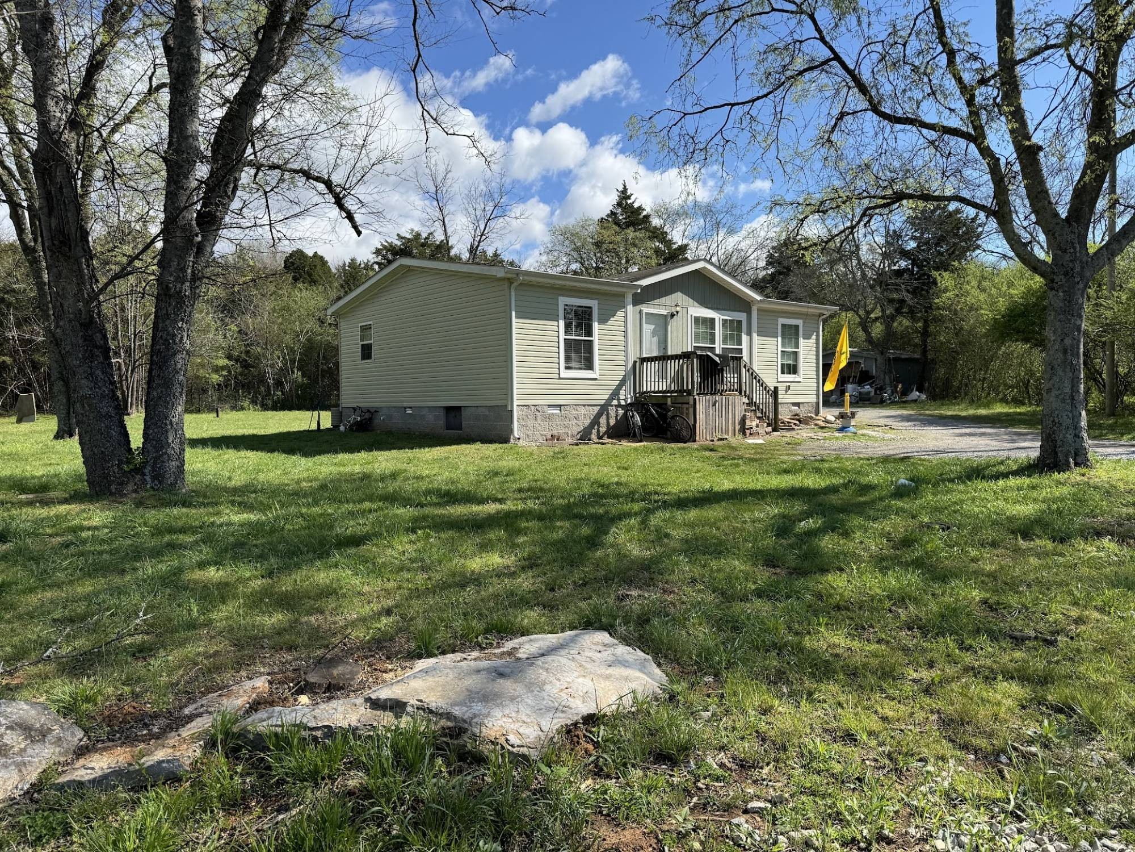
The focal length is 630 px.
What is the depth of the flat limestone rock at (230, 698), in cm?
236.7
